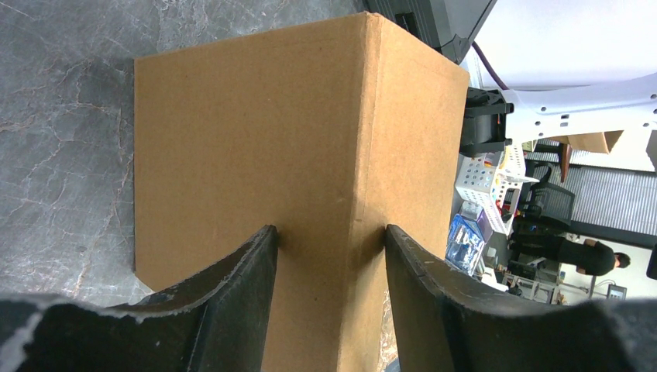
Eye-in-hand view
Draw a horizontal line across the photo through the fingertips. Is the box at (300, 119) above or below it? above
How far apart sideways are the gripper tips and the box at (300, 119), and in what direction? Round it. 1 cm to the left
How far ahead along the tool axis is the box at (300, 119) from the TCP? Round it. 2 cm
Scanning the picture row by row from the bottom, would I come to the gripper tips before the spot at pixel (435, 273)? no
